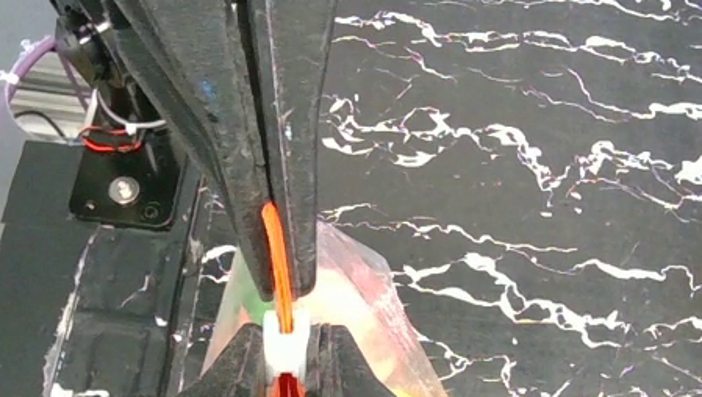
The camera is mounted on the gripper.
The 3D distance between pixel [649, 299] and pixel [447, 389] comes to 155 millimeters.
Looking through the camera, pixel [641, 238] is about 478 millimeters away.
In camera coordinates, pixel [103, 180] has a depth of 453 millimeters.
